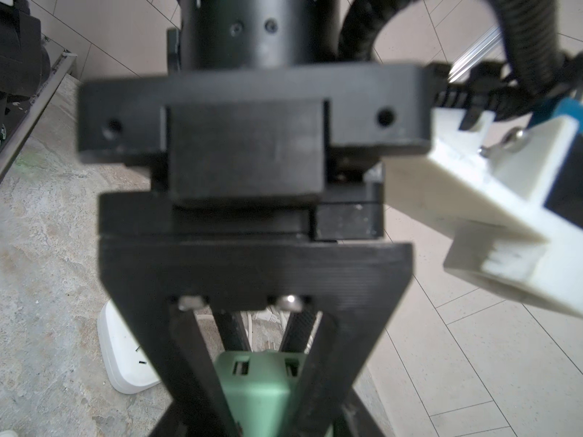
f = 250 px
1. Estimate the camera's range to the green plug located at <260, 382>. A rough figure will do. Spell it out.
Seventy-two millimetres.
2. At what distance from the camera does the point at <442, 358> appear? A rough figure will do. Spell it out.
Five hundred sixty-five millimetres.
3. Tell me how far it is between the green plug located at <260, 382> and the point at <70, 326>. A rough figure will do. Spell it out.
Two hundred sixty millimetres.
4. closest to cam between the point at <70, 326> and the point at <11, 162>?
The point at <70, 326>.
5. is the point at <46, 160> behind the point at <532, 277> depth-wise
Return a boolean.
True
